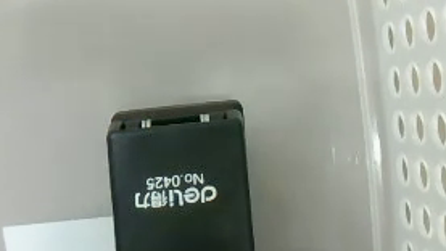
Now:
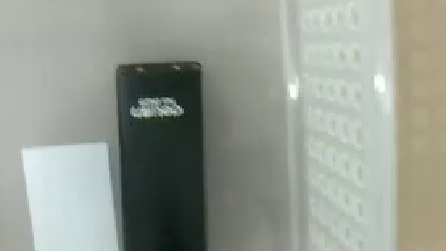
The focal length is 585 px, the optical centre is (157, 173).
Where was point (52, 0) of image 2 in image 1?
[40, 22]
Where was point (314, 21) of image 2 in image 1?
[409, 34]
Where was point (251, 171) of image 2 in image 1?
out of view
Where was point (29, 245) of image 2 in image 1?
out of view
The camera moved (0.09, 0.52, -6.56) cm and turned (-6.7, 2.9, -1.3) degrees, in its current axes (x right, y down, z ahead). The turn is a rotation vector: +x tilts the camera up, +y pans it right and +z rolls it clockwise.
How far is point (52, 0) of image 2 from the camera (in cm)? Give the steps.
Match in image 1: (40, 22)
Lens distortion: too large to triangulate
Depth ~ 21.8 cm
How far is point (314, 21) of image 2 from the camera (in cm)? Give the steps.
Match in image 1: (409, 34)
Lens distortion: too large to triangulate
Depth ~ 19.5 cm
